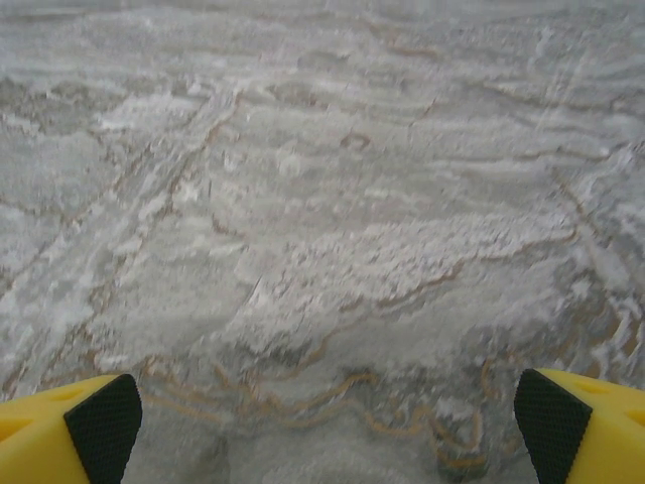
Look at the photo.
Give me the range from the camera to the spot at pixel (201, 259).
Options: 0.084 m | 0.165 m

0.165 m

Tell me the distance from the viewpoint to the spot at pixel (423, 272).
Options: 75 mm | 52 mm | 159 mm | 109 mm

159 mm

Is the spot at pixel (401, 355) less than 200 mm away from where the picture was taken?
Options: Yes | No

Yes

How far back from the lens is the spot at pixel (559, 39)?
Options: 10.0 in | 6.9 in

10.0 in

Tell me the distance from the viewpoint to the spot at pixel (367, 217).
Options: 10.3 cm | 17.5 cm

17.5 cm

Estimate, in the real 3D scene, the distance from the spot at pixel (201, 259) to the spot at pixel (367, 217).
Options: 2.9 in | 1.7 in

2.9 in

